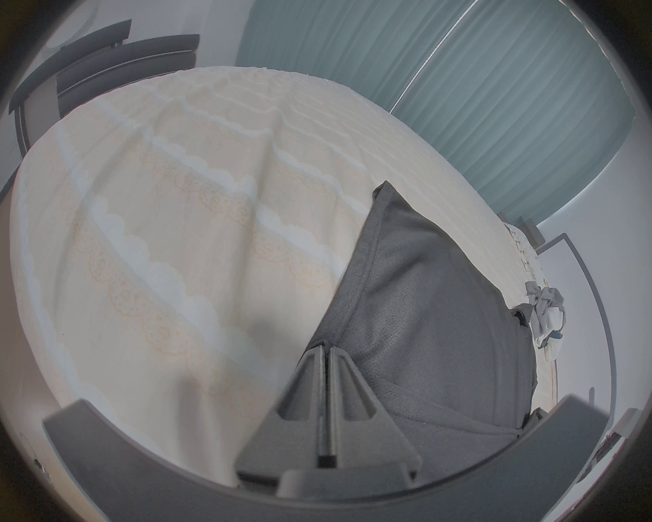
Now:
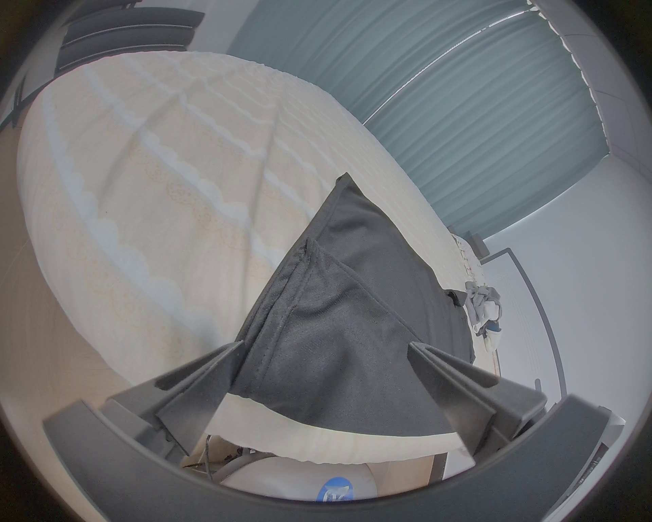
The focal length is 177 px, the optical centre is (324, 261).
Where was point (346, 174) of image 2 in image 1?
[386, 184]
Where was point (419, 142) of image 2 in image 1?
[454, 123]
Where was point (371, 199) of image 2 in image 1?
[422, 212]
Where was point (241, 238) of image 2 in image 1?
[218, 363]
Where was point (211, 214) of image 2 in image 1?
[168, 327]
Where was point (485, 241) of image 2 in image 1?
[539, 226]
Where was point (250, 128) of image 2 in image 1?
[237, 146]
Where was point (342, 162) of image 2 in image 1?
[377, 164]
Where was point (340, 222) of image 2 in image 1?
[385, 273]
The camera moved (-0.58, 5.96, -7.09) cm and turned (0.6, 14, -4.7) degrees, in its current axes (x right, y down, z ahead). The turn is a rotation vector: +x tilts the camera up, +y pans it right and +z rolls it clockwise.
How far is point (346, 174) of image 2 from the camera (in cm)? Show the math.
Same point in image 1: (386, 184)
Lens distortion: small
Corrected for the turn = (386, 184) rotated by (-0.6, -14, 4.7) degrees = (346, 194)
Parallax in y = 194 − 174 = 20 px
Pixels from centre = 194 − 261 = -67 px
Depth = (focal length × move down − pixels from centre × move ahead) ÷ parallax = (177 × 5.96 − (-67) × (-7.09)) ÷ 20 = (1054.92 − 475.03) ÷ 20 = 579.89 ÷ 20 = 29.0 cm
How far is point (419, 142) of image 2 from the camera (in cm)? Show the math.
Same point in image 1: (454, 123)
Lens distortion: too large to triangulate
Depth by eye ≈ 120.8 cm
